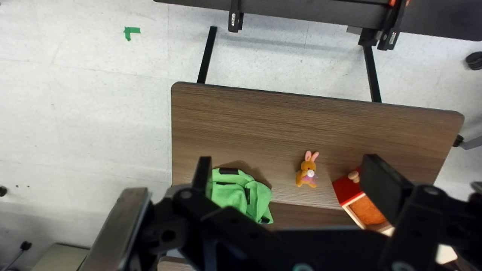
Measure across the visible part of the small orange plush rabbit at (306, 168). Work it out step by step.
Real size ~ 8.2 cm
Endpoints: (306, 183), (308, 150)
Size in the image = sqrt((308 - 306)**2 + (183 - 150)**2) = 33 px
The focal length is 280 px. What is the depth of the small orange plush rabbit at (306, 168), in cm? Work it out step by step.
Distance = focal length * real size / size in the image = 280 * 8.2 / 33 = 69.6 cm
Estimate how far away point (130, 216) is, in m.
0.10
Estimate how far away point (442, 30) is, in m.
0.50
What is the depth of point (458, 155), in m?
1.47
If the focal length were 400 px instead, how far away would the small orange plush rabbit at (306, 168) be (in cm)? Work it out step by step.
Distance = focal length * real size / size in the image = 400 * 8.2 / 33 = 99.4 cm
